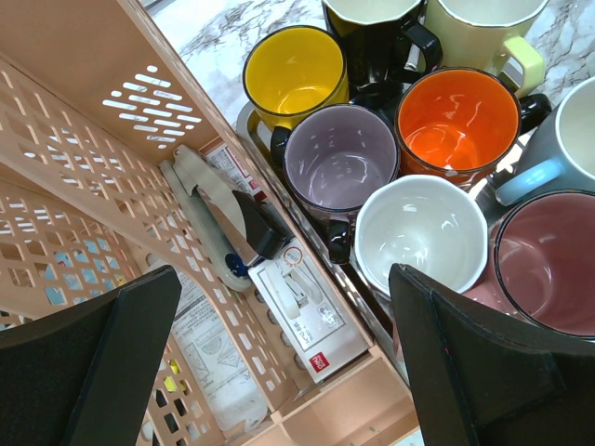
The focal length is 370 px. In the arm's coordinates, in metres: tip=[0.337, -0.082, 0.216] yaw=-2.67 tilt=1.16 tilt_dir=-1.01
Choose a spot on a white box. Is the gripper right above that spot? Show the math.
White box: at (325, 338)
Spot straight below the gripper: (327, 302)
Error right in the image ≈ -0.002 m
Error up in the image ≈ -0.028 m
Image right, in the arm's axes = (cos(yaw), sin(yaw)) = (cos(-2.67), sin(-2.67)) = (-0.891, -0.454)
Image up, in the arm's axes = (-sin(yaw), cos(yaw)) = (0.454, -0.891)
Move = error right * image right + error up * image up = -0.002 * (-0.891, -0.454) + (-0.028) * (0.454, -0.891) = (-0.011, 0.026) m
Target = tip + move = (0.337, -0.082) + (-0.011, 0.026) = (0.326, -0.056) m
Distance to move = sqrt((-0.011)^2 + 0.026^2) = 0.028 m
Lined up (within 0.02 m)? 0.028 >= 0.02, so no
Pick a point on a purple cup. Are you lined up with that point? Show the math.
Purple cup: at (341, 152)
Spot straight below the gripper: (327, 302)
Error right in the image ≈ 0.016 m
Error up in the image ≈ 0.141 m
Image right, in the arm's axes = (cos(yaw), sin(yaw)) = (cos(-2.67), sin(-2.67)) = (-0.891, -0.454)
Image up, in the arm's axes = (-sin(yaw), cos(yaw)) = (0.454, -0.891)
Move = error right * image right + error up * image up = 0.016 * (-0.891, -0.454) + 0.141 * (0.454, -0.891) = (0.050, -0.133) m
Target = tip + move = (0.337, -0.082) + (0.050, -0.133) = (0.387, -0.215) m
Distance to move = sqrt(0.050^2 + (-0.133)^2) = 0.142 m
Lined up (within 0.02 m)? 0.142 >= 0.02, so no
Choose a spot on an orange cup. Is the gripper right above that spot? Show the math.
Orange cup: at (457, 121)
Spot straight below the gripper: (327, 302)
Error right in the image ≈ 0.122 m
Error up in the image ≈ 0.159 m
Image right, in the arm's axes = (cos(yaw), sin(yaw)) = (cos(-2.67), sin(-2.67)) = (-0.891, -0.454)
Image up, in the arm's axes = (-sin(yaw), cos(yaw)) = (0.454, -0.891)
Move = error right * image right + error up * image up = 0.122 * (-0.891, -0.454) + 0.159 * (0.454, -0.891) = (-0.037, -0.197) m
Target = tip + move = (0.337, -0.082) + (-0.037, -0.197) = (0.300, -0.279) m
Distance to move = sqrt((-0.037)^2 + (-0.197)^2) = 0.200 m
Lined up (within 0.02 m)? 0.200 >= 0.02, so no
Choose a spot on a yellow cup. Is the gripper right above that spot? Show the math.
Yellow cup: at (296, 67)
Spot straight below the gripper: (327, 302)
Error right in the image ≈ -0.023 m
Error up in the image ≈ 0.223 m
Image right, in the arm's axes = (cos(yaw), sin(yaw)) = (cos(-2.67), sin(-2.67)) = (-0.891, -0.454)
Image up, in the arm's axes = (-sin(yaw), cos(yaw)) = (0.454, -0.891)
Move = error right * image right + error up * image up = -0.023 * (-0.891, -0.454) + 0.223 * (0.454, -0.891) = (0.122, -0.188) m
Target = tip + move = (0.337, -0.082) + (0.122, -0.188) = (0.459, -0.270) m
Distance to move = sqrt(0.122^2 + (-0.188)^2) = 0.224 m
Lined up (within 0.02 m)? 0.224 >= 0.02, so no
